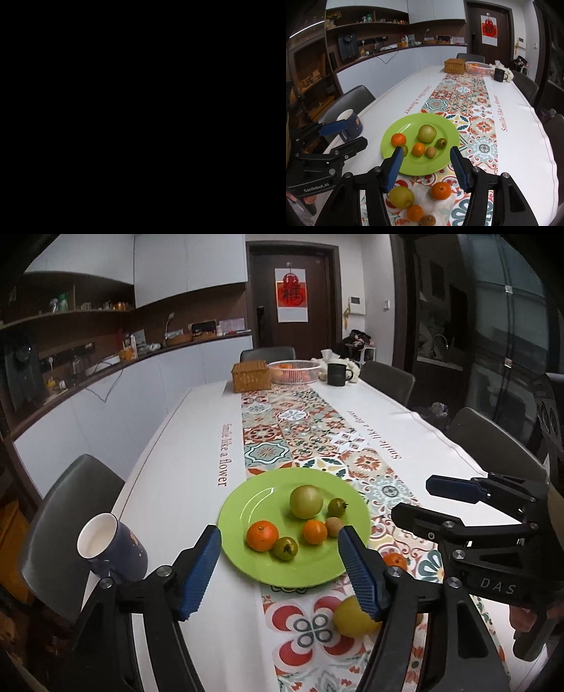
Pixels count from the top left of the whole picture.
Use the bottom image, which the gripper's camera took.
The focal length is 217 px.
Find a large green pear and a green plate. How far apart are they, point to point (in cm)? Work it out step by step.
Large green pear: pixel (305, 502), depth ≈ 29.4 cm
Green plate: pixel (246, 502), depth ≈ 34.0 cm
Difference across the image ≈ 8.8 cm
Depth difference = 34.0 - 29.4 = 4.6 cm
Distance = sqrt(difference across the image^2 + depth difference^2) = sqrt(8.8^2 + 4.6^2) = 9.9 cm
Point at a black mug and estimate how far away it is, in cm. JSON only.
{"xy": [337, 373], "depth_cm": 84.5}
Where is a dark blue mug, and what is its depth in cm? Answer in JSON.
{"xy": [109, 549], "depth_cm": 18.9}
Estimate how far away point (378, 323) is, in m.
1.62
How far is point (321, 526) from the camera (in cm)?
27.4
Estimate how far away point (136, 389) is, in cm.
121.6
